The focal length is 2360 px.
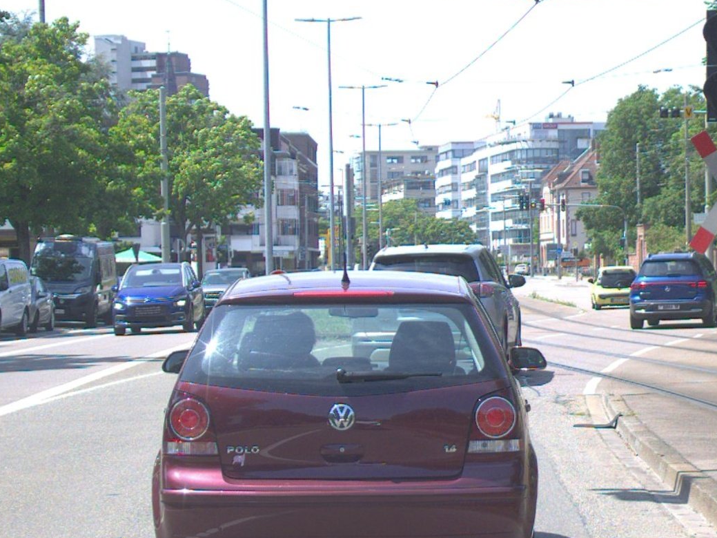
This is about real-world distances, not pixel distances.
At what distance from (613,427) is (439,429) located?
1201cm

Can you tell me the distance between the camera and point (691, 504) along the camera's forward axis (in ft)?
48.1

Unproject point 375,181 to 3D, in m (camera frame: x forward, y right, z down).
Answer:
(47.68, 0.34, -1.75)

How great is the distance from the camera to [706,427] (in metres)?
19.6

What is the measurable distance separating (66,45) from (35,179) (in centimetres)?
895

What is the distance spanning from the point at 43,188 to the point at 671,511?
2530 inches

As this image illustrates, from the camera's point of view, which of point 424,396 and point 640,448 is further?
point 640,448

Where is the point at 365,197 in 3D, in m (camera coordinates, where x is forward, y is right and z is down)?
(54.09, 0.15, -1.62)

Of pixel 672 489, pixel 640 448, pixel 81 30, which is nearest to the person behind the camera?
pixel 672 489

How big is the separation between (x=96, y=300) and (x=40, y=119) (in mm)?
5456

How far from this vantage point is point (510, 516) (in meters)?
9.15

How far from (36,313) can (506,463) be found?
4856cm

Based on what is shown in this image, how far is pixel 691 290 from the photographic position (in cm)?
5038

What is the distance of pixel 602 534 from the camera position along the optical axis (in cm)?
1317

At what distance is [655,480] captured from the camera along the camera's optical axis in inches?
637

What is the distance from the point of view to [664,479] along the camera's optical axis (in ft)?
54.0

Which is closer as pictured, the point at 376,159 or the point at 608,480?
the point at 608,480

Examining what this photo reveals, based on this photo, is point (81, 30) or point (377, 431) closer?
point (377, 431)

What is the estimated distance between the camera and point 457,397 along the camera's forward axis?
365 inches

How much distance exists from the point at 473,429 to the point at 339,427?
52 centimetres

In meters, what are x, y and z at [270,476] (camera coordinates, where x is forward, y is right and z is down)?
(9.23, -0.34, 0.81)

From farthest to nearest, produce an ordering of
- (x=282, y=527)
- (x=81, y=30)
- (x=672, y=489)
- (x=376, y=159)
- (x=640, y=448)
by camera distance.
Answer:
(x=81, y=30) → (x=376, y=159) → (x=640, y=448) → (x=672, y=489) → (x=282, y=527)

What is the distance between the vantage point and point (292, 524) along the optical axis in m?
8.97
